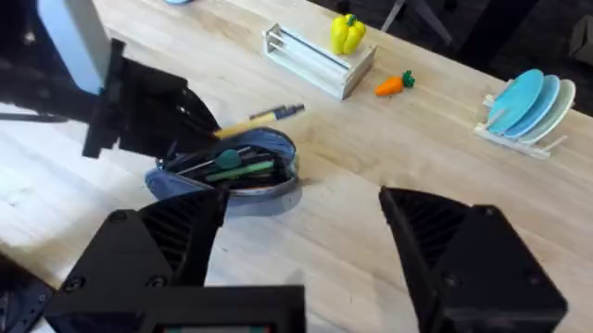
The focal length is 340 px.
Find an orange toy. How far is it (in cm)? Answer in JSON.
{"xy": [392, 87], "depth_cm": 63.0}
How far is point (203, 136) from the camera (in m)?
0.341
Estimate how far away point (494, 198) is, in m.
0.569
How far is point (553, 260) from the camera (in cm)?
53.2
